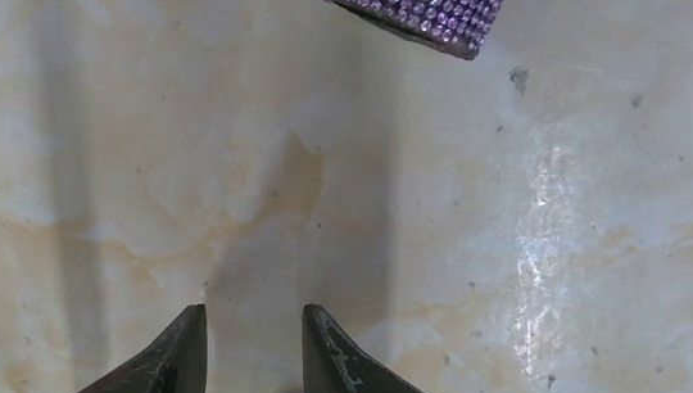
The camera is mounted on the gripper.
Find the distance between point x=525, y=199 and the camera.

0.141 meters

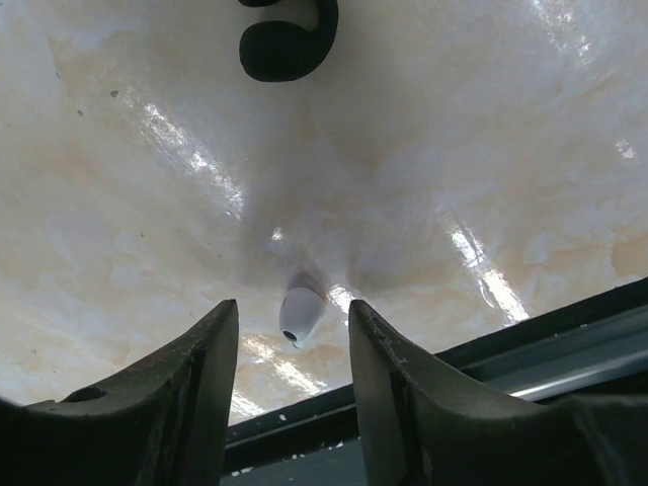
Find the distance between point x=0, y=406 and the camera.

0.032 meters

